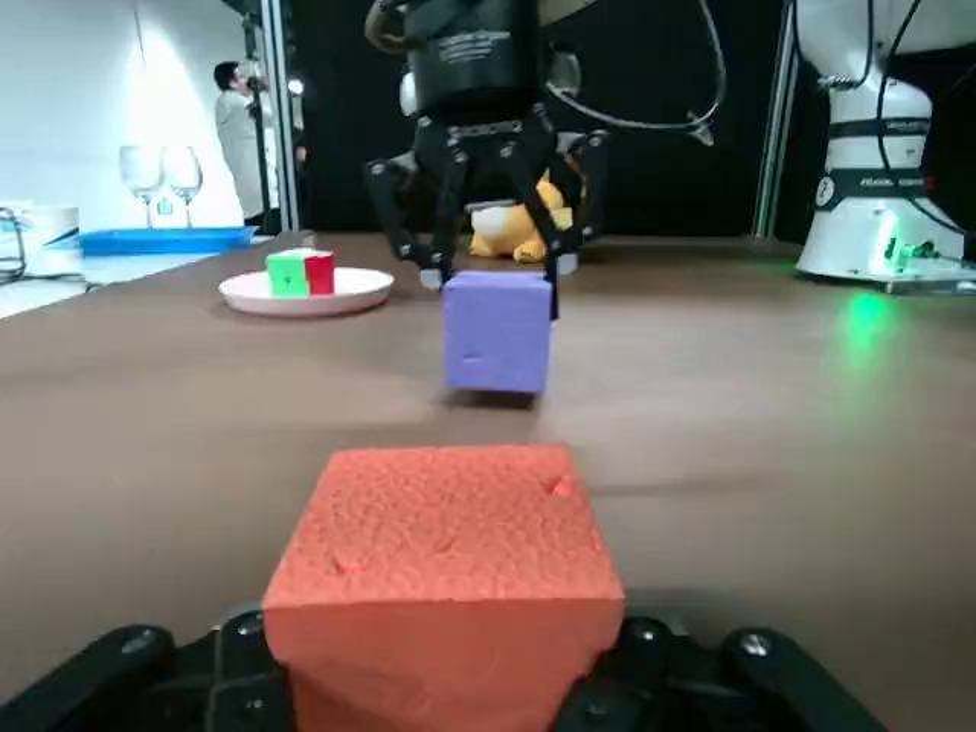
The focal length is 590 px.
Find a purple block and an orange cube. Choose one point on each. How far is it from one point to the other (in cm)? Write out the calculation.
Purple block: at (499, 330), depth ~ 34.6 cm
Orange cube: at (446, 572), depth ~ 10.2 cm
Difference in the image plane ~ 6.1 cm
Depth difference = 34.6 - 10.2 = 24.4 cm
Total distance = sqrt(difference in the image plane**2 + depth difference**2) = sqrt(6.1**2 + 24.4**2) = 25.2 cm
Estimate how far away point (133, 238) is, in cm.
111.2
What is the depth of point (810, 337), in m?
0.530
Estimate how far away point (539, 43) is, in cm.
37.5
